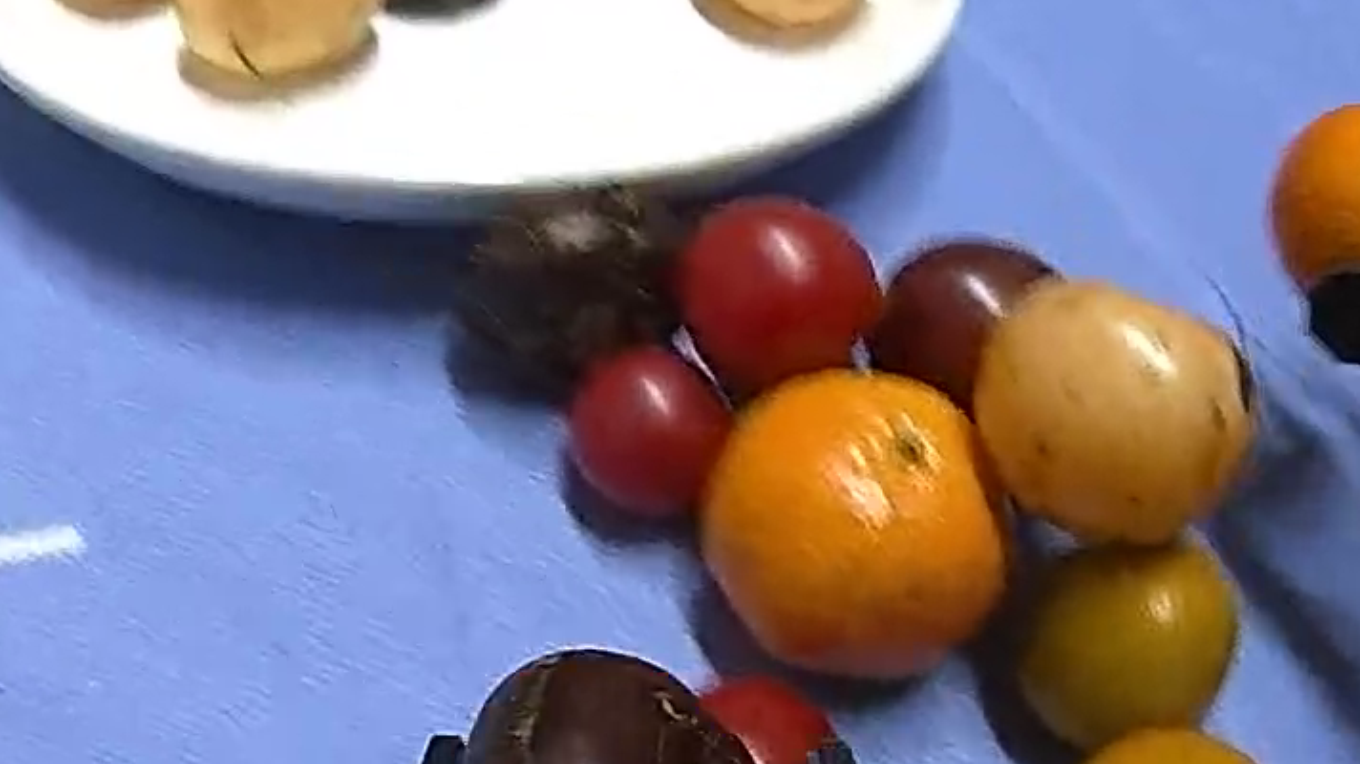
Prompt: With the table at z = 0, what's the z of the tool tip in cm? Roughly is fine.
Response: approximately 4 centimetres

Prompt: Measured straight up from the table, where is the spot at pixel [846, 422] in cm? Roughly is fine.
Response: approximately 4 centimetres

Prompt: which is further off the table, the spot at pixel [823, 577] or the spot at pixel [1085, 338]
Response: the spot at pixel [1085, 338]

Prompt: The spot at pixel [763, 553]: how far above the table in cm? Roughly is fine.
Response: approximately 3 centimetres

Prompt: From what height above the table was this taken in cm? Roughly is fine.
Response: approximately 17 centimetres

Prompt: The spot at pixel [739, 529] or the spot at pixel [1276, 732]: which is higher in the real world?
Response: the spot at pixel [739, 529]

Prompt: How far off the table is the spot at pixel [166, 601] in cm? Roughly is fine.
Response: approximately 0 centimetres

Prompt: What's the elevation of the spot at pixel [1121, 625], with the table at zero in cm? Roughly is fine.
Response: approximately 3 centimetres

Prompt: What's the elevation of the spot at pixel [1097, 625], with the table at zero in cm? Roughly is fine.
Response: approximately 3 centimetres

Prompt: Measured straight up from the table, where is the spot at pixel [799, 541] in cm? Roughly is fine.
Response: approximately 3 centimetres

